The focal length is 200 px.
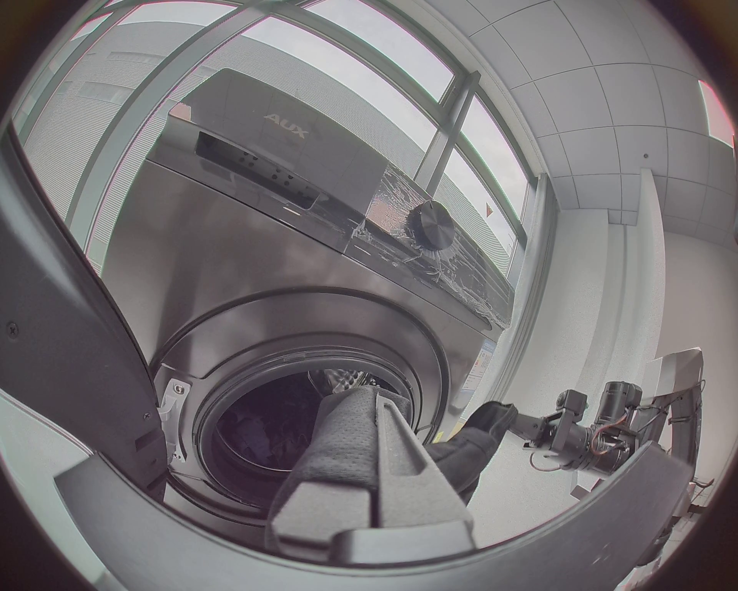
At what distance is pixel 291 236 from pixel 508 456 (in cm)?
205.8

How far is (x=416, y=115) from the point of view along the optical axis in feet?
3.36

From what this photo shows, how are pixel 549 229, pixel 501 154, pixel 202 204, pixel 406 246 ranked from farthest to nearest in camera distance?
pixel 549 229 > pixel 501 154 > pixel 406 246 > pixel 202 204

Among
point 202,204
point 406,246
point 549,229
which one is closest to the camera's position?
point 202,204

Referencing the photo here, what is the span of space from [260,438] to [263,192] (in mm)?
413

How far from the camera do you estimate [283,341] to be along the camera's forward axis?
0.610 ft

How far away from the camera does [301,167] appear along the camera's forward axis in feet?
0.48

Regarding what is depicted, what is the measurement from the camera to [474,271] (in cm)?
27.8

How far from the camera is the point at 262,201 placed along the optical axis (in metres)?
0.15

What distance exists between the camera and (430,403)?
0.31 meters

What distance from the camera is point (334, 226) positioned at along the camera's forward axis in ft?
0.58

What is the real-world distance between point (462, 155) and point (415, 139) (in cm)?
43.3

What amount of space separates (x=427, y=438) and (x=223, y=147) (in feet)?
1.66

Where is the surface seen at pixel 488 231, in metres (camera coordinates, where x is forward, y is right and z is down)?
(1.557, 1.044, -0.551)

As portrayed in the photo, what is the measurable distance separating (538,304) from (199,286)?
8.628 feet

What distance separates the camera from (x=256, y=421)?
0.33 metres

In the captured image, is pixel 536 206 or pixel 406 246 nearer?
pixel 406 246

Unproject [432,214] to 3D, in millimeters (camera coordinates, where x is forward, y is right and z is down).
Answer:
(211, 71, -91)

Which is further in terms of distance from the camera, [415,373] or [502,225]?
[502,225]

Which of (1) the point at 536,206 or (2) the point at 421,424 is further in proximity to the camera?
(1) the point at 536,206

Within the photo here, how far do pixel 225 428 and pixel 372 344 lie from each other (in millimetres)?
327

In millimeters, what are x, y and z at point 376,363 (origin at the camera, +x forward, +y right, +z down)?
(236, 9, 84)

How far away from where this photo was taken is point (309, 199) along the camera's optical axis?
161 mm
